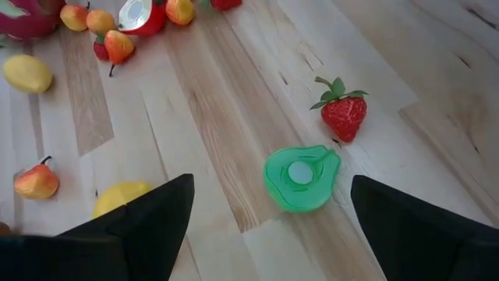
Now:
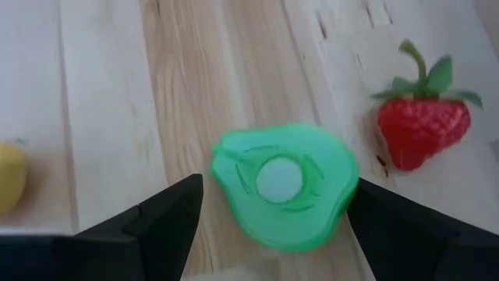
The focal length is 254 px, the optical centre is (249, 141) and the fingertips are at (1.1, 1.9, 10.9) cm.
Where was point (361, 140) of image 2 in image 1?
[322, 133]
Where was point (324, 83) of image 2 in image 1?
[292, 108]
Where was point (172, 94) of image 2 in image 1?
[213, 138]
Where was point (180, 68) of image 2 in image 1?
[214, 124]
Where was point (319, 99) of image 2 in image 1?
[292, 118]
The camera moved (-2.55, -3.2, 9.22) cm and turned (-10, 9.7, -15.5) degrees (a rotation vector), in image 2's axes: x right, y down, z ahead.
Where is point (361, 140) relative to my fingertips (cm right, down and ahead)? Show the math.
In image 1: (322, 133)
Lens distortion: small
Corrected for the turn = (322, 133) rotated by (10, -9.7, 15.5) degrees = (284, 103)
Parallax in x = 284 - 361 = -77 px
Pixels from centre = 284 - 249 = 35 px
Depth = (focal length · move right - pixels from centre · move ahead) / parallax = (254 · (-2.55) - 35 · 9.22) / (-77) = (-647.7 - 322.7) / (-77) = -970.4 / (-77) = 12.6 cm
Right of the camera = (x - centre x) · depth / focal length = (361 - 249) · 12.6 / 254 = 5.6 cm
Down from the camera = (y - centre y) · depth / focal length = (140 - 141) · 12.6 / 254 = 0.0 cm
From the fingertips = (right, down, depth) - fingertips = (5.6, 0.0, 12.6) - (1.1, 1.9, 10.9) = (4.5, -1.9, 1.7) cm
If I closed now, would that point be between the fingertips? no
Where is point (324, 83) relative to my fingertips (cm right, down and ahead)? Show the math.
In image 1: (292, 108)
Lens distortion: small
Corrected for the turn = (292, 108) rotated by (10, -9.7, 15.5) degrees = (263, 70)
Parallax in x = 263 - 324 = -61 px
Pixels from centre = 263 - 249 = 14 px
Depth = (focal length · move right - pixels from centre · move ahead) / parallax = (254 · (-2.55) - 14 · 9.22) / (-61) = (-647.7 - 129.08) / (-61) = -776.78 / (-61) = 12.7 cm
Right of the camera = (x - centre x) · depth / focal length = (324 - 249) · 12.7 / 254 = 3.8 cm
Down from the camera = (y - centre y) · depth / focal length = (83 - 141) · 12.7 / 254 = -2.9 cm
From the fingertips = (right, down, depth) - fingertips = (3.8, -2.9, 12.7) - (1.1, 1.9, 10.9) = (2.7, -4.8, 1.8) cm
If I closed now, would that point be between the fingertips? no
